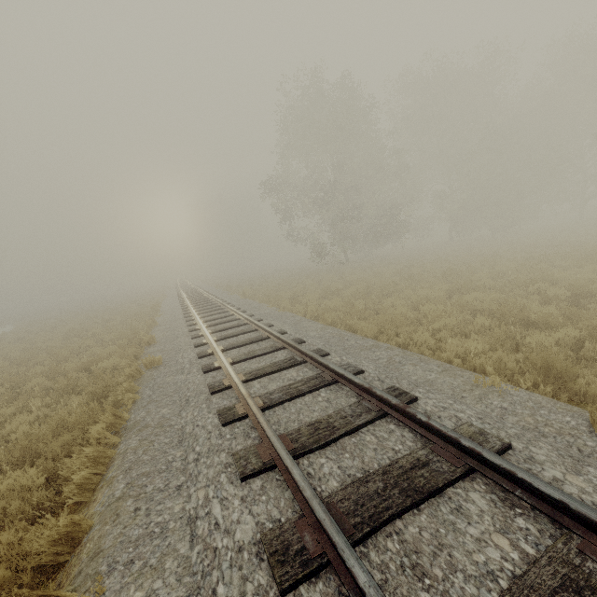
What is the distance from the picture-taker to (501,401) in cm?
399

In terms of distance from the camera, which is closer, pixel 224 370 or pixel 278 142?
pixel 224 370

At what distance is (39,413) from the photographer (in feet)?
22.7

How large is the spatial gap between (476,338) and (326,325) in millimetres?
4379

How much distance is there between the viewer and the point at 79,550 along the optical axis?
308cm

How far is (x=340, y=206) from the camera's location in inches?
982

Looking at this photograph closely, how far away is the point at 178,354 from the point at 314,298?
7.24 meters

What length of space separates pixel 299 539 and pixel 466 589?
45.9 inches

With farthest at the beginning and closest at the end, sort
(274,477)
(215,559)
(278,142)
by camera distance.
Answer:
(278,142) > (274,477) > (215,559)

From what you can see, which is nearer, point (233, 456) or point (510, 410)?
point (233, 456)

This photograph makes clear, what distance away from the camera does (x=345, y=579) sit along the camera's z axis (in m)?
2.02

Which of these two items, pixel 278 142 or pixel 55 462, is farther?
pixel 278 142

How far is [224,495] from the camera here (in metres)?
3.05

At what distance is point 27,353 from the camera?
13.0 meters

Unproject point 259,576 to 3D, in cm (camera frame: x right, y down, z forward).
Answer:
(-29, 206, 221)

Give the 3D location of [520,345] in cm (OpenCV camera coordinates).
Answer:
(448, 95, 601)

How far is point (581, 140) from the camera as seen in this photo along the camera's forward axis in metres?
28.3

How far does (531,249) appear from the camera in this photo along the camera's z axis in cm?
1784

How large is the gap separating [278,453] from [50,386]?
9.25 metres

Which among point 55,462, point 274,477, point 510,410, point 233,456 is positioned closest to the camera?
point 274,477
